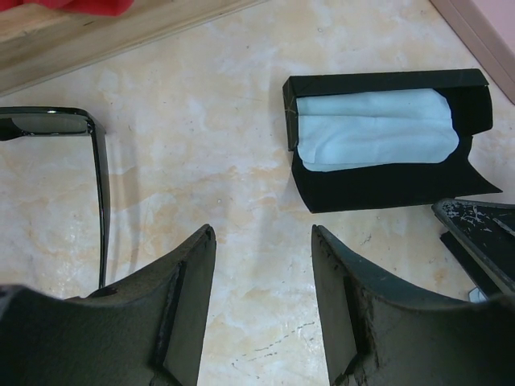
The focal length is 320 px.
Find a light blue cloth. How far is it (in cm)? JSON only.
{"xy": [372, 138], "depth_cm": 24.6}
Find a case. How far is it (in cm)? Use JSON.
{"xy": [386, 187], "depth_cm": 24.9}
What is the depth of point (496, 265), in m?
0.18
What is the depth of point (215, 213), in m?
0.23
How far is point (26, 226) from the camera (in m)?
0.21
